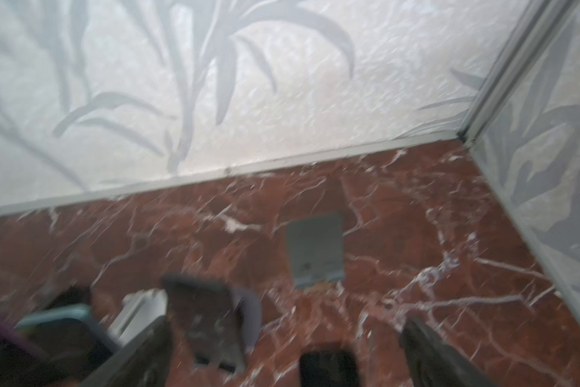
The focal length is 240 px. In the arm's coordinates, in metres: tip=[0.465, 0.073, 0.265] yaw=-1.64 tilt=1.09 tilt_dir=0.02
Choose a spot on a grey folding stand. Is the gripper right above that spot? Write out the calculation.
Grey folding stand: at (314, 249)
Spot straight below the gripper: (313, 356)
Gap right in the picture ≈ 0.012 m
Gap up in the picture ≈ 0.099 m
Picture right, in the arm's axes = (cos(yaw), sin(yaw)) = (cos(-1.64), sin(-1.64)) = (-0.069, -0.998)
Picture up, in the arm's axes = (-sin(yaw), cos(yaw)) = (0.998, -0.069)
Move = gap right · picture right + gap up · picture up = 0.012 · (-0.069, -0.998) + 0.099 · (0.998, -0.069) = (0.098, -0.019) m
New position = tip + move = (0.465, 0.073) + (0.098, -0.019) = (0.563, 0.054) m
Distance to move = √(0.098² + (-0.019)²) = 0.100 m
Lined up (within 0.02 m)? 0.100 ≥ 0.02, so no
